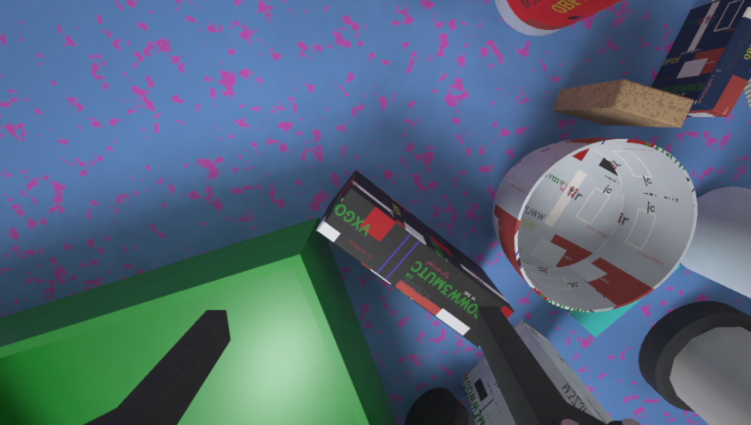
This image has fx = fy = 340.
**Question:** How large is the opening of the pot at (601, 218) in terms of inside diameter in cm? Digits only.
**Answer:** 10

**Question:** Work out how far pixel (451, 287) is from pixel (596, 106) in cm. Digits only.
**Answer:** 13

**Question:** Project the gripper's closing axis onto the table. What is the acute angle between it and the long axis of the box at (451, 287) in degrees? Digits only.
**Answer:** 39

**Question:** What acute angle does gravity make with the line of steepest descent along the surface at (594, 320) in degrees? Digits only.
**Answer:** 90

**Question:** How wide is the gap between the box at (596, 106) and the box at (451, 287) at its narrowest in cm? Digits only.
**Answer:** 11

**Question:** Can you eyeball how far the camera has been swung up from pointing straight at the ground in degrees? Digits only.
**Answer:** 15

